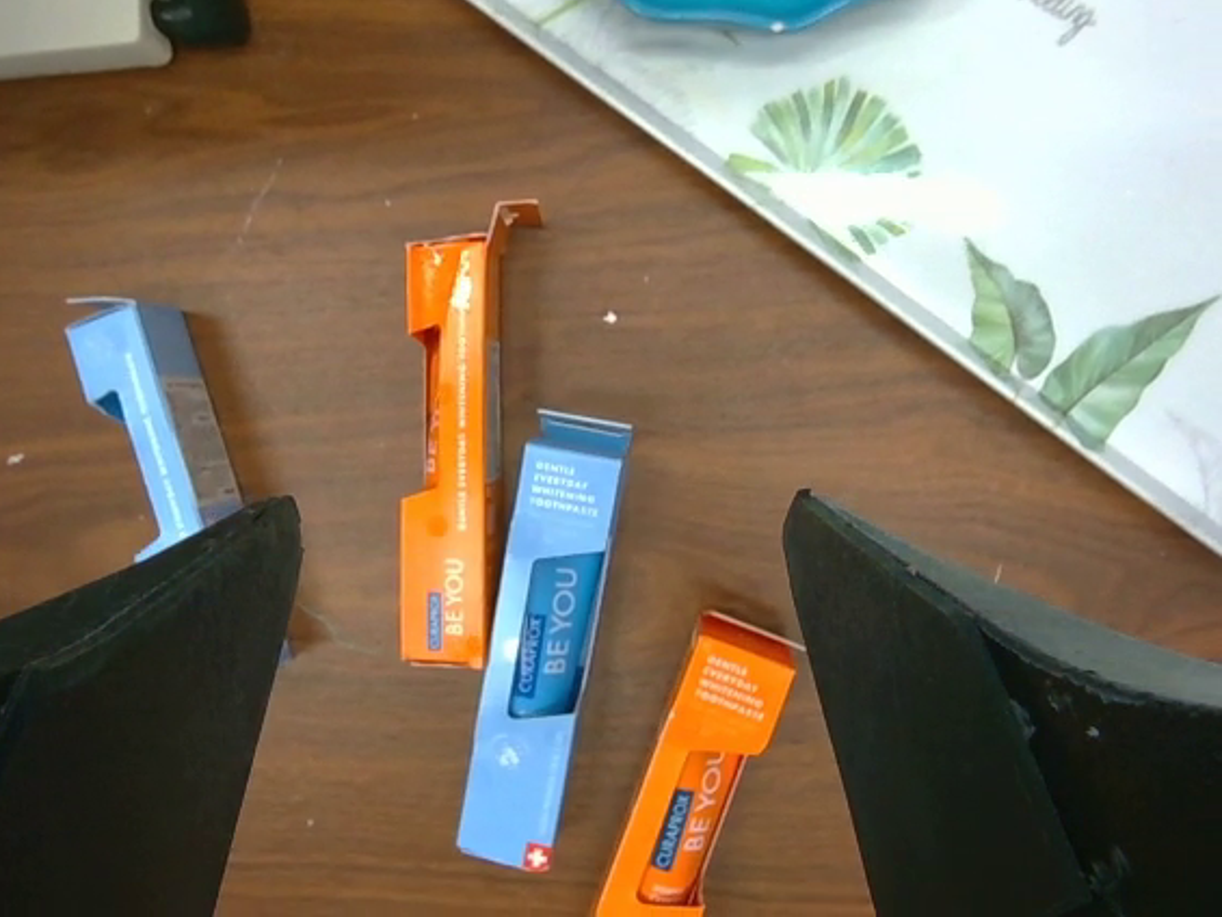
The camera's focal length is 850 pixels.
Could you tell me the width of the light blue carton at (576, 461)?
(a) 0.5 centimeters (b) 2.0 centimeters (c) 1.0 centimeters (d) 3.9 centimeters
(d) 3.9 centimeters
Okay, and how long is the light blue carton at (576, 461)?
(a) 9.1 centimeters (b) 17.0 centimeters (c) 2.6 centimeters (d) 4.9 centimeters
(b) 17.0 centimeters
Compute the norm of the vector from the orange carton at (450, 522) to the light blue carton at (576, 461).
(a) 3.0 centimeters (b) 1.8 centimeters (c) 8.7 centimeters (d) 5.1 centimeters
(d) 5.1 centimeters
